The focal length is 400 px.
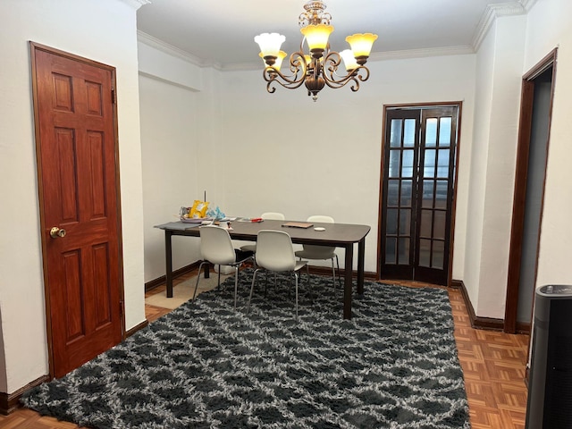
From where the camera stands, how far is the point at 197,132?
533 centimetres

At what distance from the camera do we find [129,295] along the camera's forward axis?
10.6 ft

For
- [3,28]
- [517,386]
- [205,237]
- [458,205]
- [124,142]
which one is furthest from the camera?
[458,205]

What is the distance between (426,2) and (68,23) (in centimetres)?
259

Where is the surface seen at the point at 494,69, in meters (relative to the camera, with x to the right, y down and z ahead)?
(1.70, -1.18, 3.27)

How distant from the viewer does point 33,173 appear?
7.75 feet

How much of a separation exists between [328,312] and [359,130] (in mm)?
2259

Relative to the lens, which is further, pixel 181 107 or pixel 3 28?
pixel 181 107

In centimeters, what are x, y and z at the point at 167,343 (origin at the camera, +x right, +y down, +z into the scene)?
(-92, 101, 312)

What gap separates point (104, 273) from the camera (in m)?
2.95

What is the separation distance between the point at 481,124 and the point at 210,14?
8.74ft

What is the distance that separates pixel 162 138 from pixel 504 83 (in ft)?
11.5

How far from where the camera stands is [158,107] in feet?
15.0

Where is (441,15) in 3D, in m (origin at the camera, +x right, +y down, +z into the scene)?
(1.34, -1.71, 3.46)

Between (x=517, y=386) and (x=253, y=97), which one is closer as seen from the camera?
(x=517, y=386)

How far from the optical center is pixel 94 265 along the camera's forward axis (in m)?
2.86

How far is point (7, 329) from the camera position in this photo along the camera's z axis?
2.29m

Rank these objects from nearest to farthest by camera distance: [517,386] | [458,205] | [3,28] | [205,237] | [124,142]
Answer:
[3,28], [517,386], [124,142], [205,237], [458,205]

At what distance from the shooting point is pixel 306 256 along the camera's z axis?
433cm

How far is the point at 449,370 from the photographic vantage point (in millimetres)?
2729

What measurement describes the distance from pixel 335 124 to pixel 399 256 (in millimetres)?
1811

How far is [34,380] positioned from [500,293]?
11.6 ft

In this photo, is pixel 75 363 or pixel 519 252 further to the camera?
pixel 519 252
